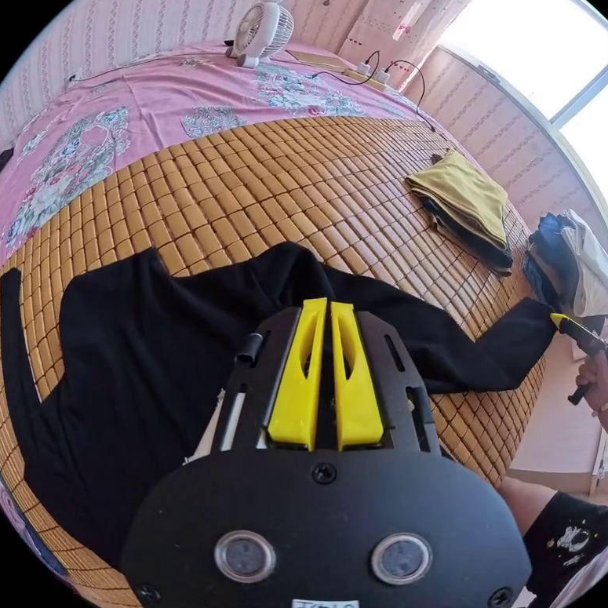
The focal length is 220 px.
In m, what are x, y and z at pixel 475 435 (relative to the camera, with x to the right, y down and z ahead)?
(0.257, 0.206, 0.236)

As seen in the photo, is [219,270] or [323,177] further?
[323,177]

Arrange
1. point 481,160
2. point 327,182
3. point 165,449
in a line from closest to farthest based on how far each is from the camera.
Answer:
1. point 165,449
2. point 327,182
3. point 481,160

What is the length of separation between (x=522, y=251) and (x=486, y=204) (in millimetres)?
287

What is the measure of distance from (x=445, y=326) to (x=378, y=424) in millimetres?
272

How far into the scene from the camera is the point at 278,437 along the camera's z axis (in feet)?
0.203

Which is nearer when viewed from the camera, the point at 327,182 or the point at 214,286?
the point at 214,286

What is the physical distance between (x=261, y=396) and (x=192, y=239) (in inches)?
9.05

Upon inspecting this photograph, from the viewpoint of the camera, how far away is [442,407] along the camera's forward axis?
239 millimetres

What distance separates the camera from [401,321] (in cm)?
25.7

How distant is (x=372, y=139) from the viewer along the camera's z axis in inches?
15.77

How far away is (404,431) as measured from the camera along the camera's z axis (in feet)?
0.189

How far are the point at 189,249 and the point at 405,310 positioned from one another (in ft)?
0.903

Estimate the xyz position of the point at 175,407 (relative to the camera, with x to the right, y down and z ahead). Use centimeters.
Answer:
(-12.5, 9.7, 17.9)

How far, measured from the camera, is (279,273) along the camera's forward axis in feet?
0.746

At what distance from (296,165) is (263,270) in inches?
8.20

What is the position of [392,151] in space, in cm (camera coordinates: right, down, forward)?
(19.1, -34.8, 40.3)

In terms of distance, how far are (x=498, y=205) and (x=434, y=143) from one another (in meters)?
0.303

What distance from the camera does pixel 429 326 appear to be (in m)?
0.263

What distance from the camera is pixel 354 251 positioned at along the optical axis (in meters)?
0.286

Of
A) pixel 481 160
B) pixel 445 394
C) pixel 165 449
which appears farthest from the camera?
pixel 481 160

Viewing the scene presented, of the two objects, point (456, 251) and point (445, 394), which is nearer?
point (445, 394)

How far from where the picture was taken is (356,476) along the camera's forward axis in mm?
44
